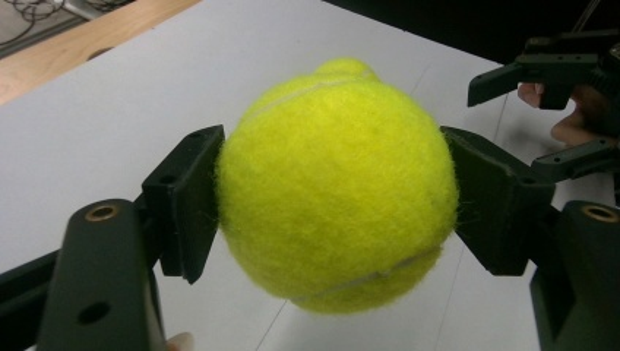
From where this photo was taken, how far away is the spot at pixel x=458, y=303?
207 millimetres.
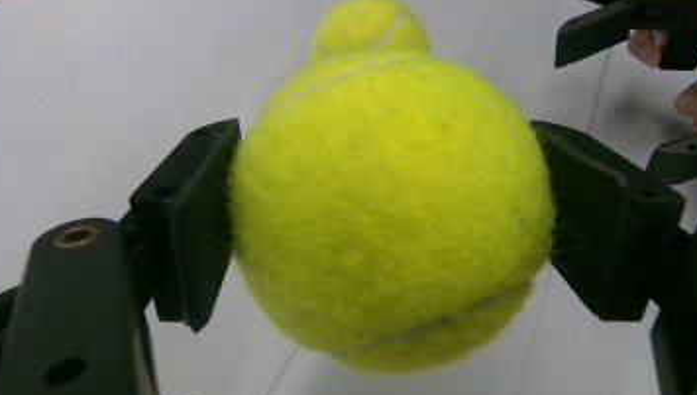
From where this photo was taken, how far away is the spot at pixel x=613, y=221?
76 millimetres.
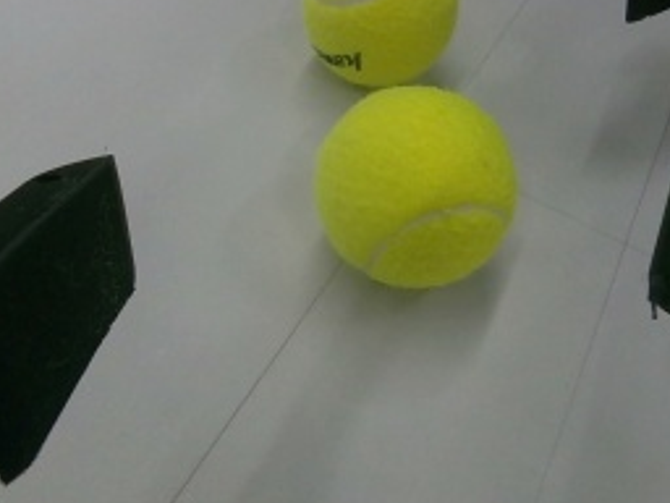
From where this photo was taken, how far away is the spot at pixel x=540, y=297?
207 millimetres.
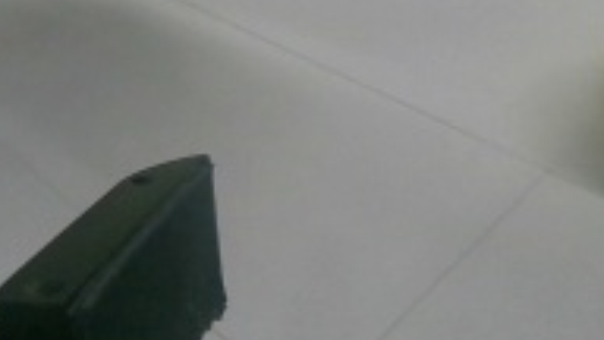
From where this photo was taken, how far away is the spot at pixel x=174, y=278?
87 millimetres.
